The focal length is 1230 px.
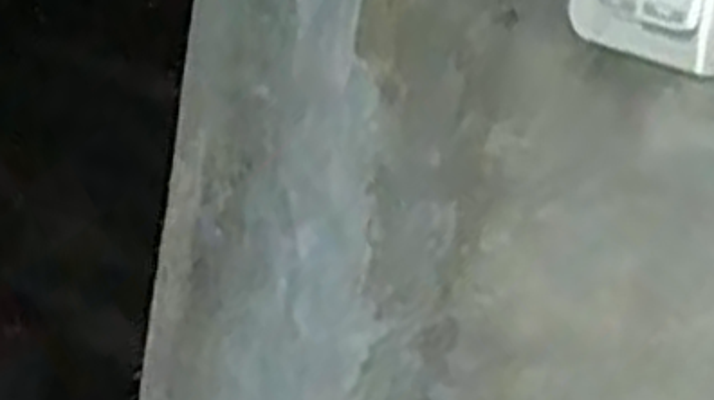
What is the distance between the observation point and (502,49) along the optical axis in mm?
607

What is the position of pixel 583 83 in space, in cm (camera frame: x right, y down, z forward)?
(9.9, -5.2, 56.8)

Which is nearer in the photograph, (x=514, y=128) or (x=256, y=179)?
(x=514, y=128)

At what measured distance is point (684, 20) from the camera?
20.41 inches

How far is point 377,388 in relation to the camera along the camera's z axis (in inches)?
27.29

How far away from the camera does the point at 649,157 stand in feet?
1.793

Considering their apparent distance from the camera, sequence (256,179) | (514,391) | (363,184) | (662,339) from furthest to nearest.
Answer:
1. (256,179)
2. (363,184)
3. (514,391)
4. (662,339)

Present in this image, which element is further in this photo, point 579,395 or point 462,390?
point 462,390

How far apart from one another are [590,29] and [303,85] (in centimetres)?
21.1

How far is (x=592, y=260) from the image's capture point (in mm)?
572

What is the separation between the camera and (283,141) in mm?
741

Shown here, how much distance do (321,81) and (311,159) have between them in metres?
0.046

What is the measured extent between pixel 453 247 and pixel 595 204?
0.299ft

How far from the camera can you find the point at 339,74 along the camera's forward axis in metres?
0.697

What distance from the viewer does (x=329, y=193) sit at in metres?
0.714

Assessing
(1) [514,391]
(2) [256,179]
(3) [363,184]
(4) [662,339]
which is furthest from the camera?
(2) [256,179]

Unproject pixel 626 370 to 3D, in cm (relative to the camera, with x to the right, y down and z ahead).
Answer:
(11.6, 7.5, 56.4)

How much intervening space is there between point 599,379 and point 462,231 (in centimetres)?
10.3

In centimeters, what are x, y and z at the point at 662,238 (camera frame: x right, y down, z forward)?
(12.6, 1.6, 54.3)

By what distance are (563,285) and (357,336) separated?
154 millimetres

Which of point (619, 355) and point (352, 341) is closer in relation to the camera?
point (619, 355)

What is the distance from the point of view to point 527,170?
0.596m

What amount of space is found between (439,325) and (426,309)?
12 mm
